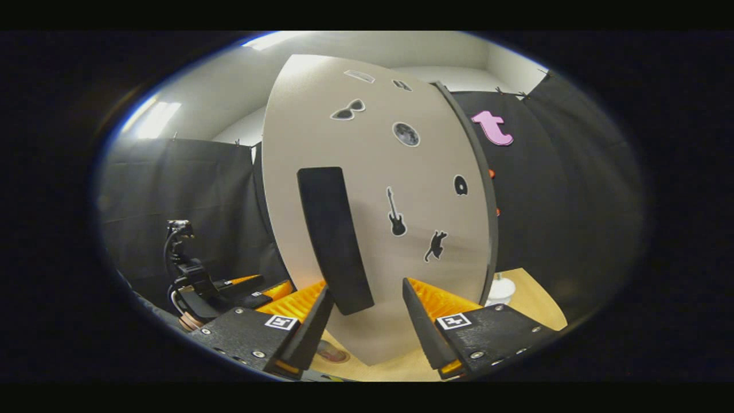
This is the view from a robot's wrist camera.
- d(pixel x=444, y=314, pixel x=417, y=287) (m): 0.048
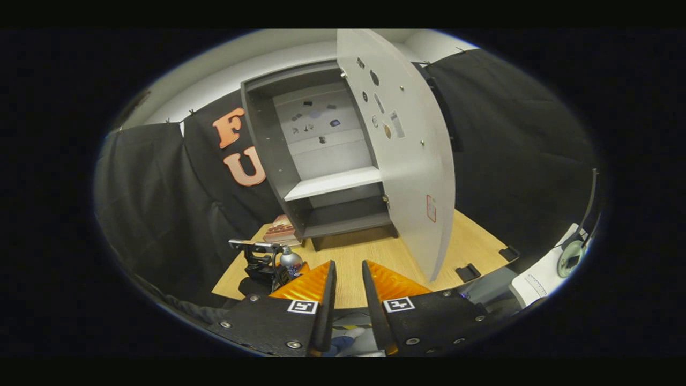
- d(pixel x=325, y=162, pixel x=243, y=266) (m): 0.823
